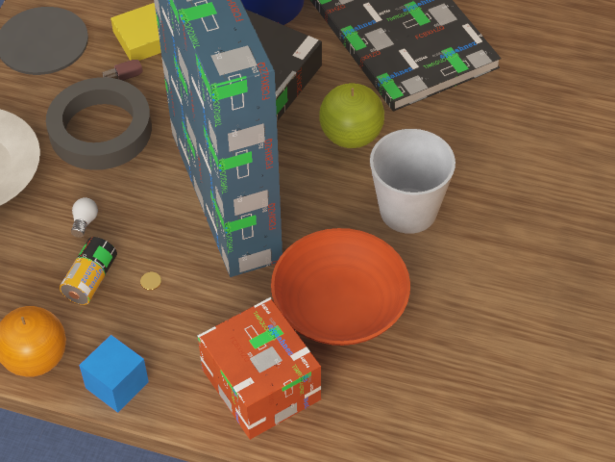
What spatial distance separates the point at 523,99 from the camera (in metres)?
1.51

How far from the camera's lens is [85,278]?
52.50 inches

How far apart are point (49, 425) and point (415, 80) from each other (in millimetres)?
1051

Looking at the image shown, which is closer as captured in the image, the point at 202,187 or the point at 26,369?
the point at 26,369

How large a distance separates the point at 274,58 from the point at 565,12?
1.162 feet

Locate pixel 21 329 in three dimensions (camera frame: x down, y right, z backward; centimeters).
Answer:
(9.1, -26.4, -126.4)

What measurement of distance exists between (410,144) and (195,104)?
0.815 ft

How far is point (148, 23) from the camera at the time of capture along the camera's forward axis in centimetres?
155.1

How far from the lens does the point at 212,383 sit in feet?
4.24

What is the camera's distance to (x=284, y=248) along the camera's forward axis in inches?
54.75

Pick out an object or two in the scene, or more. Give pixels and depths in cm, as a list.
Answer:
- bulb [83, 216]: 139.2 cm

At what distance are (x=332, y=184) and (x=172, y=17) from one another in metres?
0.29

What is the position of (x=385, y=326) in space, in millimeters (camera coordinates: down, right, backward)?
(91, 75, -1303)

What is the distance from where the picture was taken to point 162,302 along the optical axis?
1.35m

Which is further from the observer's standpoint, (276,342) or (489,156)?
(489,156)

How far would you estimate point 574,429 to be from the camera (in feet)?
4.15

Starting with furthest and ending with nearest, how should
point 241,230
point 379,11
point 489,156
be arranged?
point 379,11, point 489,156, point 241,230

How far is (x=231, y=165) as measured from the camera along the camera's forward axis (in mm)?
1232
